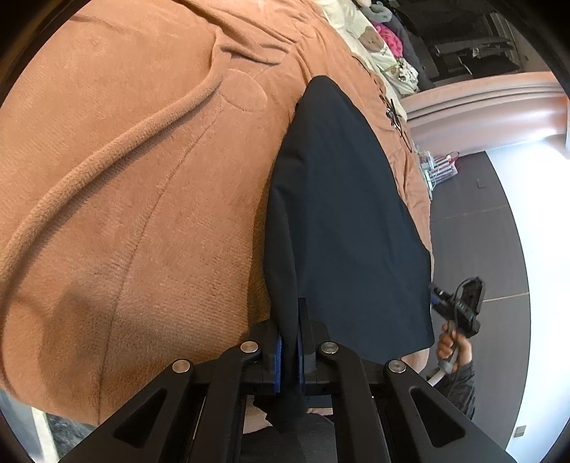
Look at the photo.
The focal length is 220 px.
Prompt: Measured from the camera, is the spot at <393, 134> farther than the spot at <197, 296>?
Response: Yes

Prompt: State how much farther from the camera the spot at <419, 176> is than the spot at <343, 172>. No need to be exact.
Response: About 0.43 metres

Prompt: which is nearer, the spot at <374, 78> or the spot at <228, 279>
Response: The spot at <228, 279>

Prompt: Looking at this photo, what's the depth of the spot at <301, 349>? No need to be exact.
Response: About 0.08 metres

